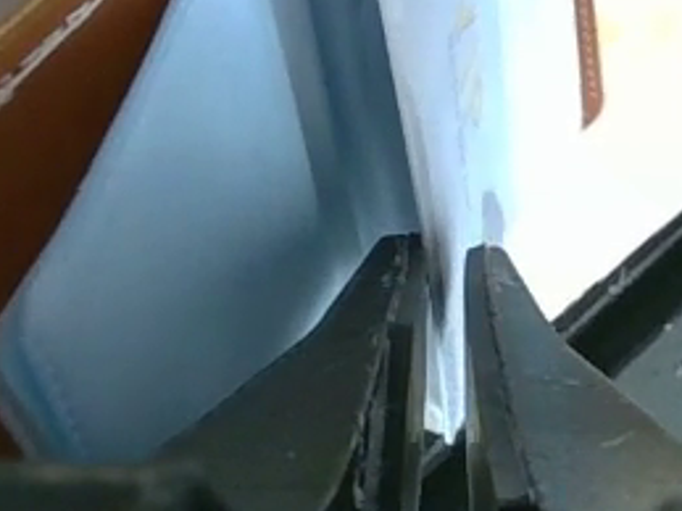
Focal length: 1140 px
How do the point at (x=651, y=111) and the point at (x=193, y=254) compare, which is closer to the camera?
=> point at (x=193, y=254)
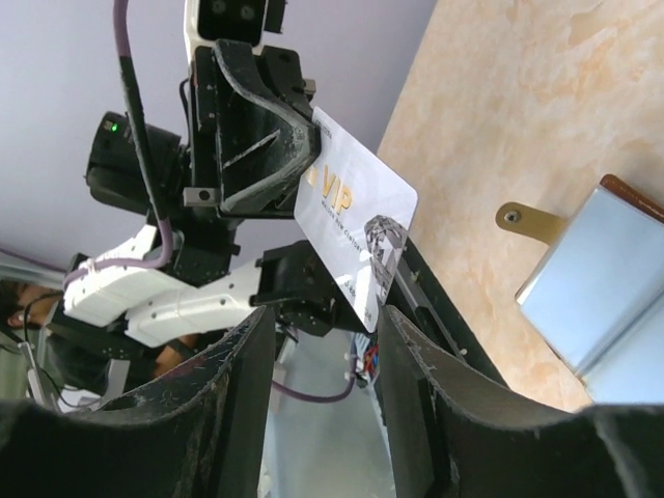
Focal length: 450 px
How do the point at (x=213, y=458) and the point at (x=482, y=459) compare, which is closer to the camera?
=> point at (x=482, y=459)
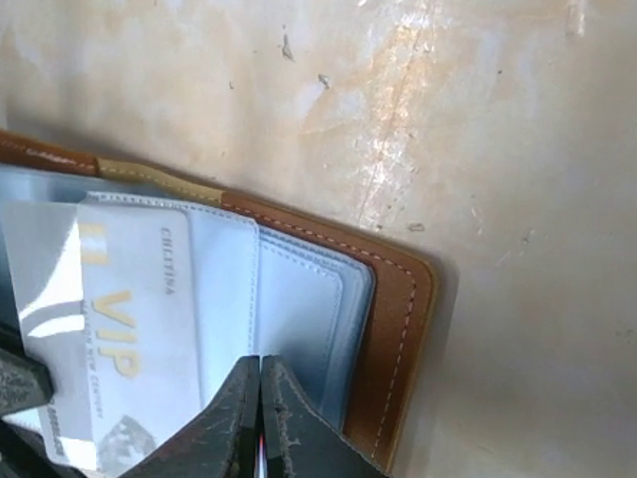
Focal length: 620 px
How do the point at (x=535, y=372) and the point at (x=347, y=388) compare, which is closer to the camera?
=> point at (x=535, y=372)
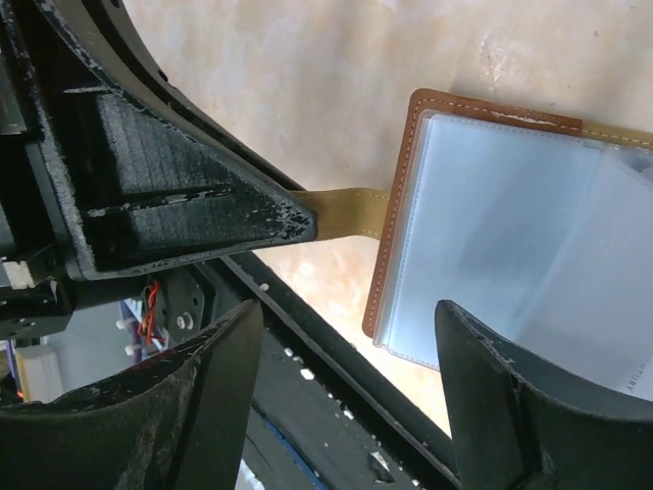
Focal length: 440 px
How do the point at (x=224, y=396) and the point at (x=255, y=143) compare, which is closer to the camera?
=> point at (x=224, y=396)
